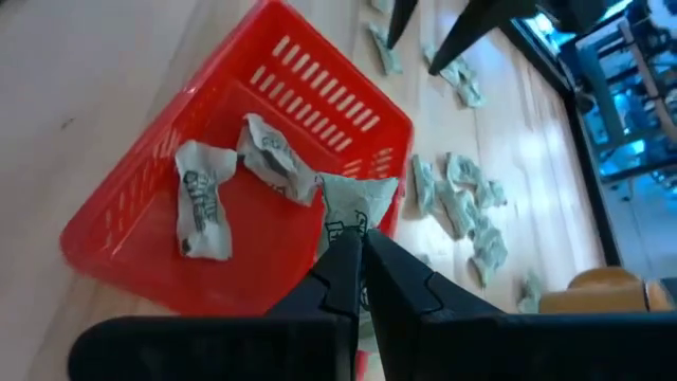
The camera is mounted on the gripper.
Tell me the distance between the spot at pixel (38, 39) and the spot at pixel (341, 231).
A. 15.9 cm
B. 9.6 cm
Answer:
A
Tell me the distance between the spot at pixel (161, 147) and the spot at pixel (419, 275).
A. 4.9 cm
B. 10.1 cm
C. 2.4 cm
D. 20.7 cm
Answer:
B
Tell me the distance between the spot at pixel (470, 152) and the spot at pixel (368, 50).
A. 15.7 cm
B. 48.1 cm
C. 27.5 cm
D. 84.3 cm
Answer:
A
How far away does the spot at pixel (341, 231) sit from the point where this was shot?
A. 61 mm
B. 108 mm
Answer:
B
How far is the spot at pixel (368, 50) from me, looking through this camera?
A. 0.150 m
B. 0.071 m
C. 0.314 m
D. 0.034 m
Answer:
C
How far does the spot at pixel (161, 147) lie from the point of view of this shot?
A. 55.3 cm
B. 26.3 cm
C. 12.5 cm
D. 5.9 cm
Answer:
C
